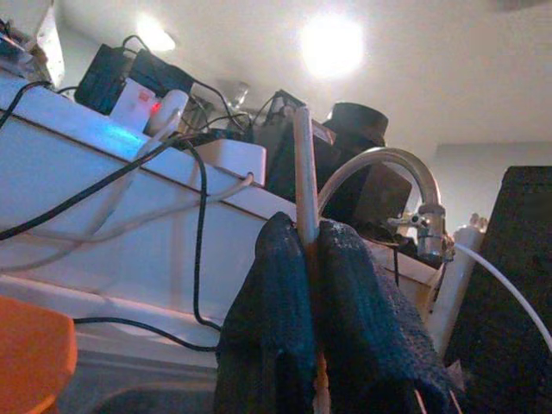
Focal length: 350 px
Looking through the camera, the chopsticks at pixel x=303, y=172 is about 10.2 centimeters away.
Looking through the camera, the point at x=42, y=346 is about 25.1 centimeters away.
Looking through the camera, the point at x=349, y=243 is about 7.7 centimeters away.
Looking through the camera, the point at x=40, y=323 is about 27.0 centimeters away.
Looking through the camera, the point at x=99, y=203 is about 39.7 centimeters away.
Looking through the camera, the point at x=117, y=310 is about 42.2 centimeters away.
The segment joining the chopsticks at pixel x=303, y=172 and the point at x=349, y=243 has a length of 3.2 centimeters.
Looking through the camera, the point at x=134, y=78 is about 44.4 centimeters away.
